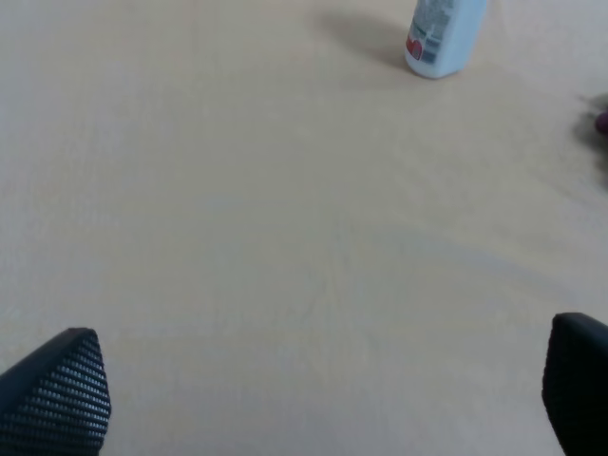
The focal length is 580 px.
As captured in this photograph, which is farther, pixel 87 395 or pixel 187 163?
pixel 187 163

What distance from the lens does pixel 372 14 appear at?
57.4 centimetres

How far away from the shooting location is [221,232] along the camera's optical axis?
424mm

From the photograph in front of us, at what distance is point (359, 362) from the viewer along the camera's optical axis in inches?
14.86

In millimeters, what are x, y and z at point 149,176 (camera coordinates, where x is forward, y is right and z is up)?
(448, -121, 40)

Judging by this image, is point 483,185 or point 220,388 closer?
point 220,388

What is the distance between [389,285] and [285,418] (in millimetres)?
118

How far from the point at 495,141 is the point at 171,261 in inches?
11.23

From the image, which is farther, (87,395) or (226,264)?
(226,264)

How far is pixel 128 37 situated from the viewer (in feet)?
1.741

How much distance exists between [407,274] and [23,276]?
10.40 inches

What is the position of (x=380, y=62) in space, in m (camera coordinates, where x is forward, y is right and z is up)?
(0.537, 0.068, 0.154)

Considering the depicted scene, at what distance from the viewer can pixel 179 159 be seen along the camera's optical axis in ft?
1.505

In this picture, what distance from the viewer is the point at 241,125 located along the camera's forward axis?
48.2 centimetres

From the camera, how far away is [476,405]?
1.207 feet

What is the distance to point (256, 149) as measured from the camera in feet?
1.541

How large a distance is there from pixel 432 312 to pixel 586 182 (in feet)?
0.603
